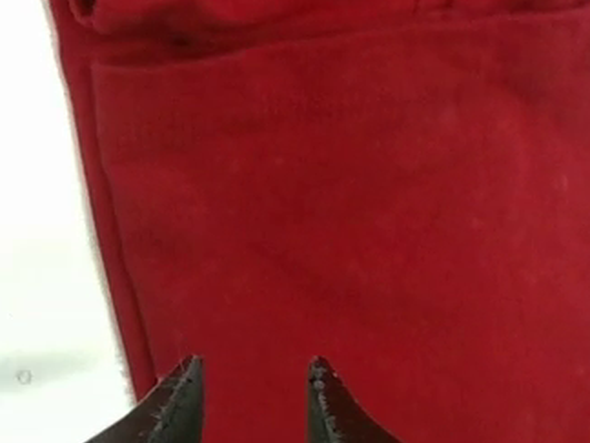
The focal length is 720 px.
Query: How far is the fingertip position from the cloth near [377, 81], in centimetres? Answer in JSON.
Result: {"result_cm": 12.0}
